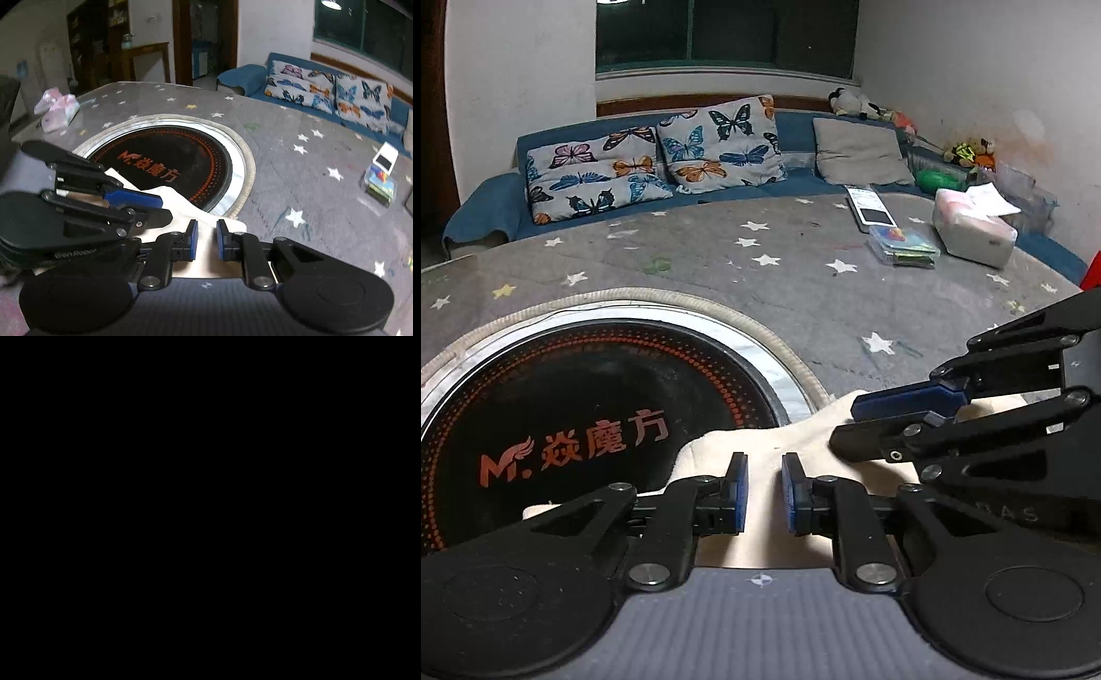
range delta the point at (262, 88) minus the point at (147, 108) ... 108.8 centimeters
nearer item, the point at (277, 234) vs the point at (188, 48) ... the point at (277, 234)
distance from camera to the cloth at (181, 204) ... 19.5 centimeters
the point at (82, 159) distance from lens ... 15.0 centimeters
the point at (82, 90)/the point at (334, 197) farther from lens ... the point at (82, 90)
